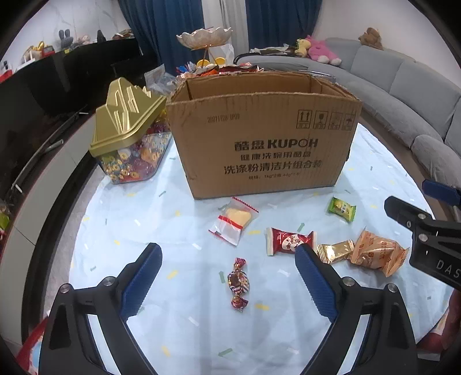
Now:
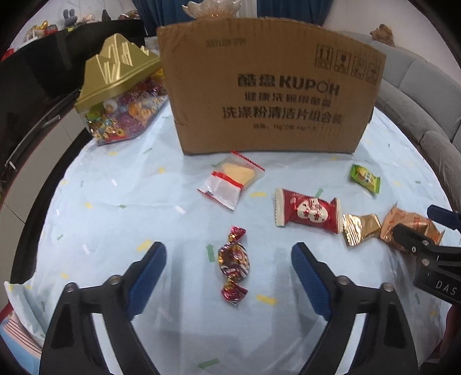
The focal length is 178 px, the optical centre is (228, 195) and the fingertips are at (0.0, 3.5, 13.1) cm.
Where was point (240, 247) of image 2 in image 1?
[242, 273]
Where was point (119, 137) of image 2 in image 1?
[133, 178]
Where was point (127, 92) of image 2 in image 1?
[138, 140]
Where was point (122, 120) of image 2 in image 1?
[135, 163]
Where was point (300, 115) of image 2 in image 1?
[286, 166]
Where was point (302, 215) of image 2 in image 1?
[286, 248]
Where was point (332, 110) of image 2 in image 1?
[312, 158]
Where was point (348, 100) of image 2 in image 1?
[326, 148]
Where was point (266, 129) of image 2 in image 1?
[259, 179]
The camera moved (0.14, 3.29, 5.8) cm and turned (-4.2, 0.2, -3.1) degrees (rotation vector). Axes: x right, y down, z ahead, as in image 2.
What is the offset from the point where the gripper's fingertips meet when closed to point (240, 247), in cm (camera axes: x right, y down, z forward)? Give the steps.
Match in image 1: (242, 273)
Lens distortion: too large to triangulate
Depth by eye ≈ 12.3 cm
Right of the camera = (x − centre x) × depth / focal length = (240 − 228) × 12.3 / 178 = 0.8 cm
Down from the camera = (y − centre y) × depth / focal length = (247 − 195) × 12.3 / 178 = 3.6 cm
Offset = (right, down, depth) − fingertips = (0.8, 3.6, 12.3) − (0.0, 3.5, 13.1) = (0.8, 0.1, -0.8) cm
Between the fingers? yes
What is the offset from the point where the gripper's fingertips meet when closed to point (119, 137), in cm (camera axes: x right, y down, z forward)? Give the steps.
Match in image 1: (133, 178)
Lens distortion: too large to triangulate
Depth by eye ≈ 24.6 cm
Right of the camera ≈ -18.4 cm
Down from the camera ≈ -9.9 cm
Offset = (right, down, depth) − fingertips = (-18.4, -9.9, 24.6) − (0.0, 3.5, 13.1) = (-18.4, -13.4, 11.5) cm
Between the fingers? no
